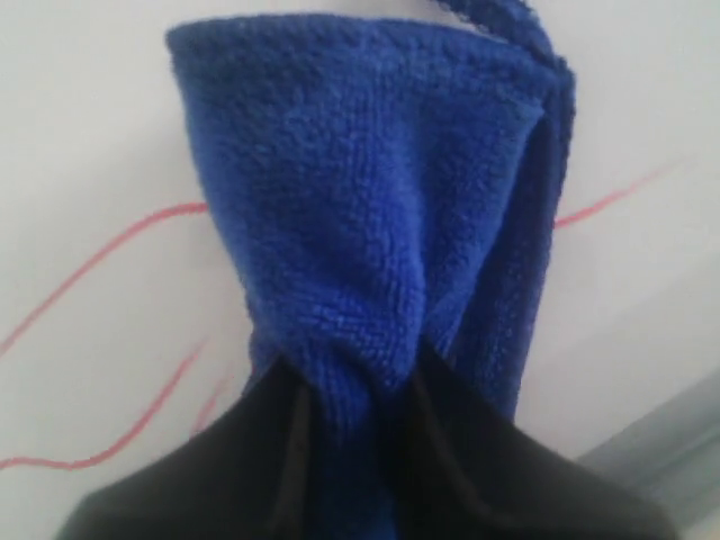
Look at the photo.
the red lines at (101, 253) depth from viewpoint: 5.5 in
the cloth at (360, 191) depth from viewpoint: 3.9 in
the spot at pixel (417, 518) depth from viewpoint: 3.0 in
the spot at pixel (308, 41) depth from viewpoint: 3.7 in
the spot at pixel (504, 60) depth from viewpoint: 4.2 in
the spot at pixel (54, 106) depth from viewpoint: 5.1 in
